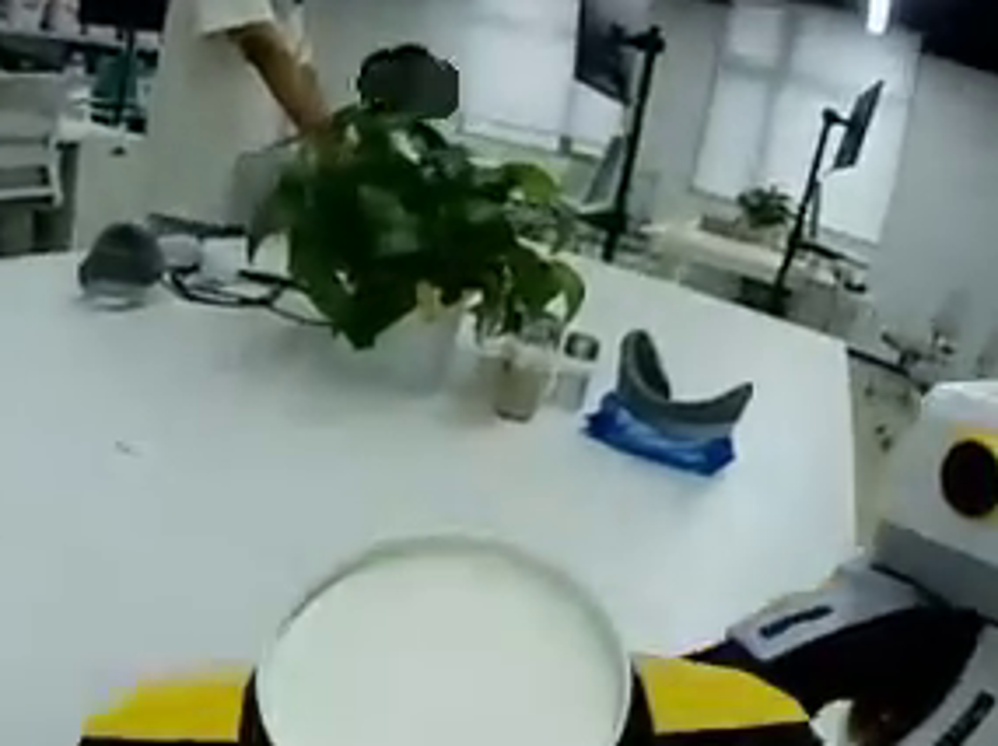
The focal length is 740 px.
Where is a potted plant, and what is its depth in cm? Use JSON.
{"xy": [404, 232], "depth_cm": 75.2}
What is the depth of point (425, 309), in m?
0.842
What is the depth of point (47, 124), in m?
2.699
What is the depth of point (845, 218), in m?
4.792
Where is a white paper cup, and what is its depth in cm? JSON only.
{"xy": [442, 688], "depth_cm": 9.1}
